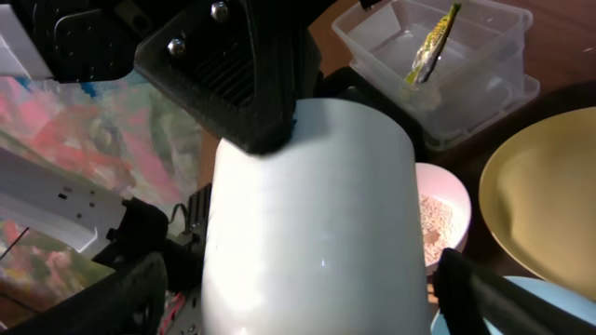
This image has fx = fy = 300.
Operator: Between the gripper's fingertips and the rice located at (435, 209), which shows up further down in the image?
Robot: the gripper's fingertips
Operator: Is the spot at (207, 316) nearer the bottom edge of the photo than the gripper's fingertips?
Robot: yes
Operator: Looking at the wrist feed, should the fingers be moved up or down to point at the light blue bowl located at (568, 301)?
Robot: down
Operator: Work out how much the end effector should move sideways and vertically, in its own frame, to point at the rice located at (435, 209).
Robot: right by 14.6 cm, down by 10.2 cm
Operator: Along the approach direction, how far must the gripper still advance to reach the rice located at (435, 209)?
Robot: 19.8 cm
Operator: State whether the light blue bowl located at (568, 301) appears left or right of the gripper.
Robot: right
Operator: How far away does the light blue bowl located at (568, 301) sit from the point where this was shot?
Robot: 19.4 cm
